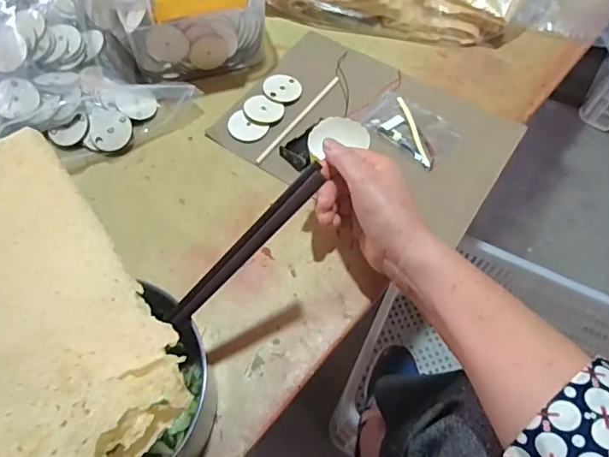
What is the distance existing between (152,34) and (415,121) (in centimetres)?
29.4

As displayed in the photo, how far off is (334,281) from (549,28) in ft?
1.440

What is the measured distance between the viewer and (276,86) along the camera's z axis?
0.551 meters

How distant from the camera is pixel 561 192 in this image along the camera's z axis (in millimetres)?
1381

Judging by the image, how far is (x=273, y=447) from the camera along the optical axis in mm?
1051

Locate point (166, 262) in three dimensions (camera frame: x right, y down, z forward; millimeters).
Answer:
(-127, 31, 441)

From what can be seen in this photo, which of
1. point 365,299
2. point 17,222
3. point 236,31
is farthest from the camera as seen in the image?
point 236,31

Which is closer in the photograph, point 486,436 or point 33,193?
point 33,193

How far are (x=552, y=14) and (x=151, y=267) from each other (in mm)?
580

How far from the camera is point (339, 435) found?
100.7 centimetres

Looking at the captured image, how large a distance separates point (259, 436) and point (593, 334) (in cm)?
86.9

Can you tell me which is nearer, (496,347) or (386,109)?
(496,347)

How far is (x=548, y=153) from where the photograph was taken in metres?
1.442

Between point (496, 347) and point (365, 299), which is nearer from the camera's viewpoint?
point (496, 347)

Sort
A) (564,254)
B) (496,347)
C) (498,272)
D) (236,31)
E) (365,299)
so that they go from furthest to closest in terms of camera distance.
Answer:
(564,254) → (498,272) → (236,31) → (365,299) → (496,347)

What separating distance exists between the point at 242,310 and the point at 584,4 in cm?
58.6

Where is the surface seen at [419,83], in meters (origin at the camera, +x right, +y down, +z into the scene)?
(0.132, -0.168, 0.565)

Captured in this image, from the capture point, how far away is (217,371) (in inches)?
15.43

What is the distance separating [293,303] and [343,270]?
0.057m

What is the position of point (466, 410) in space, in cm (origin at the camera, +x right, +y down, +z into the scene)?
(12.1, 13.6, 36.7)

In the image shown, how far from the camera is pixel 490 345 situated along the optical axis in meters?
0.328

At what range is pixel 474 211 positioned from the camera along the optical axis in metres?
0.470

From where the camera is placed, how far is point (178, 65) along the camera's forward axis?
1.780ft
